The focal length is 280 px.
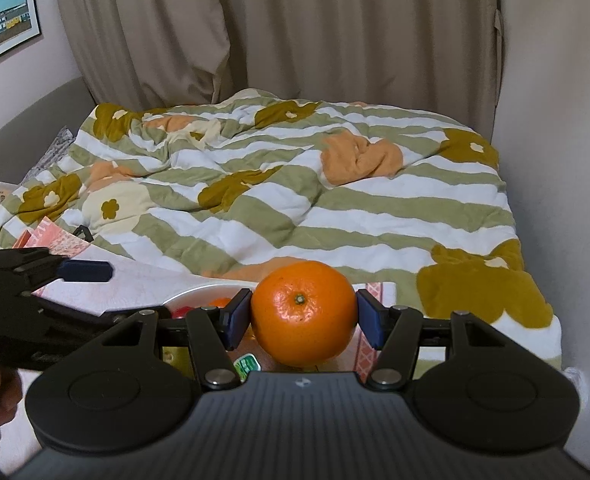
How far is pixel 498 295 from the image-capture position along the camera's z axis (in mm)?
308

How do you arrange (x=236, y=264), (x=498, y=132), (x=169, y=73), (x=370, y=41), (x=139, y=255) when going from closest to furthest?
(x=236, y=264)
(x=139, y=255)
(x=498, y=132)
(x=370, y=41)
(x=169, y=73)

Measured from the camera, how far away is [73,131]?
116.6cm

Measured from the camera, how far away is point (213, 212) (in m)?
0.665

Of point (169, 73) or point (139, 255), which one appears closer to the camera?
point (139, 255)

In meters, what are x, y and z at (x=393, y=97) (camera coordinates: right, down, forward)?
(0.426, -0.612, 1.064)

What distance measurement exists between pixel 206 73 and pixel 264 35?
310 millimetres

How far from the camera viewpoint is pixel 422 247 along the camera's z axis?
0.473 m

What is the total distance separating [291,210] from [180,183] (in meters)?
0.365

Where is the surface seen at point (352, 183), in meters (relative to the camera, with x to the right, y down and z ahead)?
(0.142, -0.138, 0.678)

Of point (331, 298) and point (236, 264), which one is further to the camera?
point (236, 264)

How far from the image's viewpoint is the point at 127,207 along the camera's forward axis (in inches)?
27.60

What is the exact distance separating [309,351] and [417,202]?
56.2 centimetres

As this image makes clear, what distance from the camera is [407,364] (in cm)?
6.2

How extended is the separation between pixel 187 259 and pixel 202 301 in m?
0.306

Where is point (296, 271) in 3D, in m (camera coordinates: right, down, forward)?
(0.001, 0.015, 0.132)

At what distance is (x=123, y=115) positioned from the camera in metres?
0.924

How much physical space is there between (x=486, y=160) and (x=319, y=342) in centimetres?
81.9

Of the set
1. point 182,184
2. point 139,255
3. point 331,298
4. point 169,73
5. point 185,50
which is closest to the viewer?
point 331,298

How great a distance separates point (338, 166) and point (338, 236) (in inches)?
8.06

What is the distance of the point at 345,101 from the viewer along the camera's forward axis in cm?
113.5

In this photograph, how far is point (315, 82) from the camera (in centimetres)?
111.5

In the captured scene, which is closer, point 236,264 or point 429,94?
point 236,264
